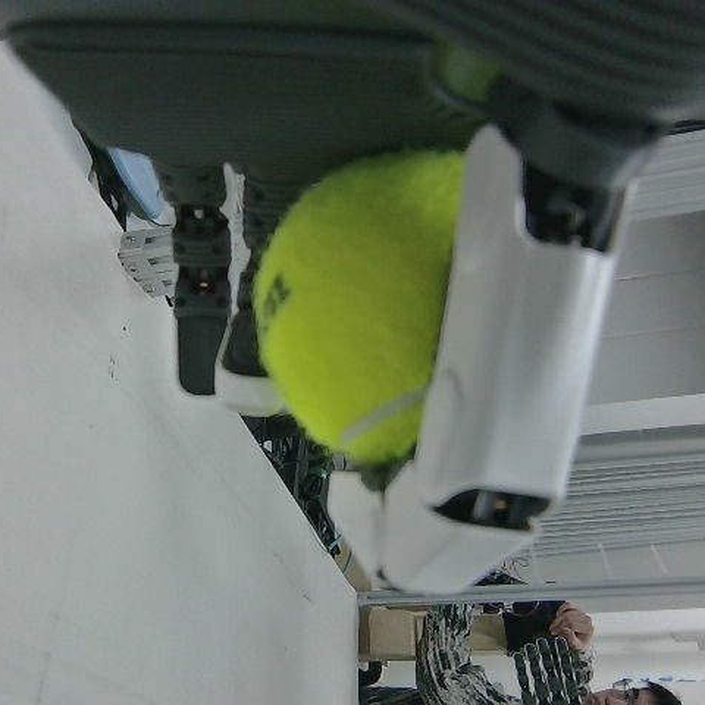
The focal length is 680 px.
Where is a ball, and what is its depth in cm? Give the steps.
Position in the image: (366, 301)
Endpoints: (326, 447), (369, 161)
Size in the image = sqrt((369 - 326)^2 + (447 - 161)^2) = 289 px
Actual size: about 4.9 cm
Depth = focal length * actual size / size in the image = 680 * 4.9 / 289 = 11.5 cm
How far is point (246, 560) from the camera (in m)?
0.858
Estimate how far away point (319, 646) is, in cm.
116.8
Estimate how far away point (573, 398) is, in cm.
9.1
